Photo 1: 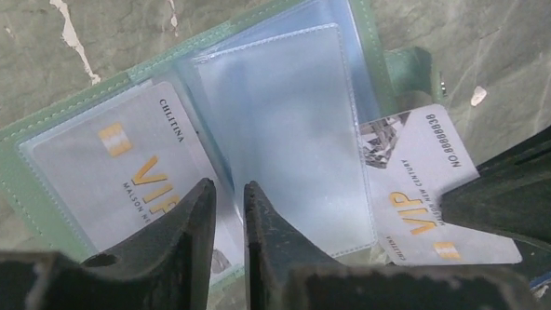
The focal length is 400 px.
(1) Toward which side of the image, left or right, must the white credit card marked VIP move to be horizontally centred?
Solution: Left
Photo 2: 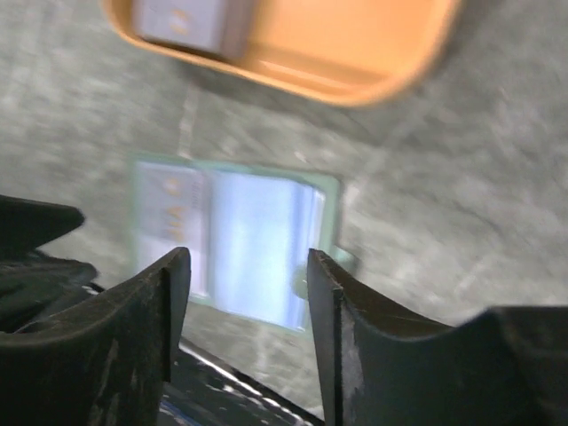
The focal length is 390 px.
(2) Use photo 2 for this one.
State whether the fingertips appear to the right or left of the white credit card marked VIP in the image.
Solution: Right
